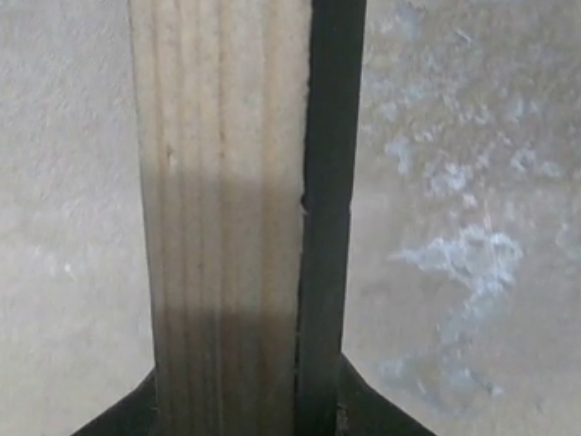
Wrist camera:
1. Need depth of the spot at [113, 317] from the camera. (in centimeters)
roughly 19.7 cm
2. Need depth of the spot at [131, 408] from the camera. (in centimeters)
roughly 9.7 cm
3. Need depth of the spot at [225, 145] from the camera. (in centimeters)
roughly 6.5 cm
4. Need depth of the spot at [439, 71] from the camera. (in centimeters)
roughly 17.1 cm
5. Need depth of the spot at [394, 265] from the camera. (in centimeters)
roughly 19.1 cm
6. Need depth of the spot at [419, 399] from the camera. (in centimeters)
roughly 20.8 cm
